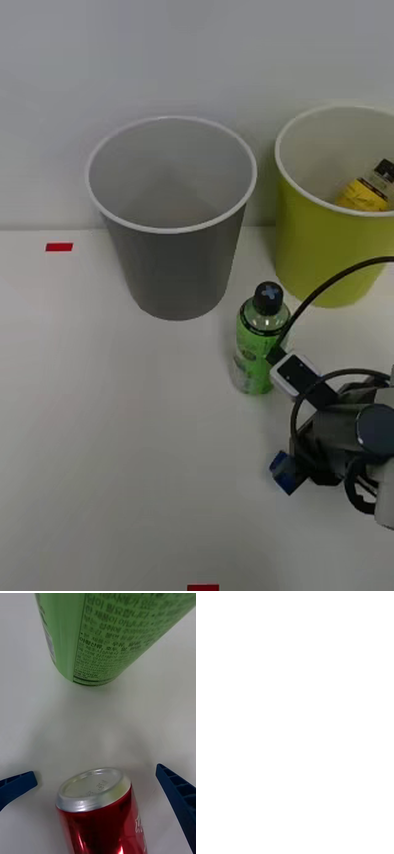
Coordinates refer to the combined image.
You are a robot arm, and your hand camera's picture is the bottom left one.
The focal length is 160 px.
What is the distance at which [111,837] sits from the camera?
8.5 centimetres

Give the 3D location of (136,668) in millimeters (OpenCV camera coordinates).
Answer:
(35, -49, 143)

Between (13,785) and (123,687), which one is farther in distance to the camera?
(123,687)

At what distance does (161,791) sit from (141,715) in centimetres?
7.4

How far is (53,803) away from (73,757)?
41 millimetres

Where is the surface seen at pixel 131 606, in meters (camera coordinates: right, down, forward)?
(0.009, -0.029, 0.040)

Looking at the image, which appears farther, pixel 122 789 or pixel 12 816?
pixel 12 816

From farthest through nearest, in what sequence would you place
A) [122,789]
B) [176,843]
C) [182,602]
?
[176,843] > [122,789] > [182,602]

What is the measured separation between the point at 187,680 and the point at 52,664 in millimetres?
125

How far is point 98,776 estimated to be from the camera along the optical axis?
0.13 metres

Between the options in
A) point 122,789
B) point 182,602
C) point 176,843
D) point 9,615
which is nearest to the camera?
point 182,602

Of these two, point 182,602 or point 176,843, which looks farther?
point 176,843

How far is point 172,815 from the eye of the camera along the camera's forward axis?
0.494ft

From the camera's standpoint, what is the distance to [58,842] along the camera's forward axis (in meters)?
0.13

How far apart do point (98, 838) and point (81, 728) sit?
0.253ft

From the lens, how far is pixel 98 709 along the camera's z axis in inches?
5.38

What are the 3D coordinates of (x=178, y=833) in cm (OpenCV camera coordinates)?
(7.7, 10.5, 15.2)

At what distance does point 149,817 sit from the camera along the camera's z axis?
14.6cm

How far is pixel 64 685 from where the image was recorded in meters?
0.13

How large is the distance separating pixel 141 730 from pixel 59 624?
0.360ft

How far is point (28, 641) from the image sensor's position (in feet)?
0.41

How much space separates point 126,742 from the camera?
14.2cm

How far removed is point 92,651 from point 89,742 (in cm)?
8.3
